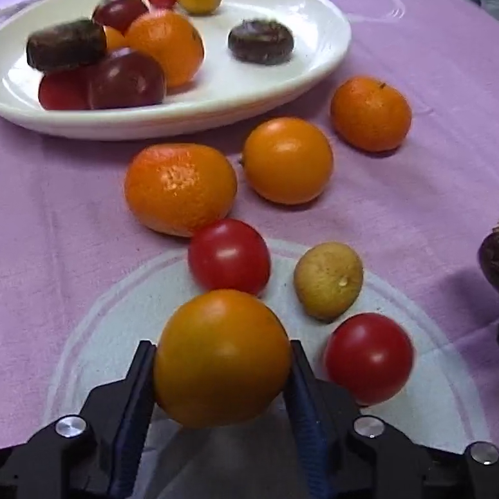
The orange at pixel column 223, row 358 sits 0.094 m from the camera.
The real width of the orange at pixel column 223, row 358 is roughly 0.036 m.
